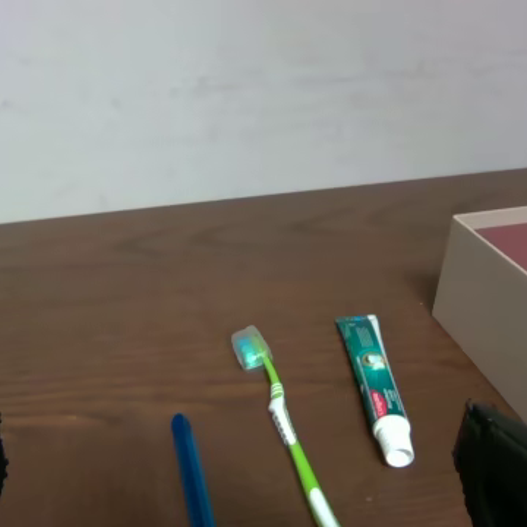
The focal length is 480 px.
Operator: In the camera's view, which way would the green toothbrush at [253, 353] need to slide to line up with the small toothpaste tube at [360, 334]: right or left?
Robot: right
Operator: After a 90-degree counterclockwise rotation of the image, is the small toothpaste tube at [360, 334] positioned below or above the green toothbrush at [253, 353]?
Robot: above
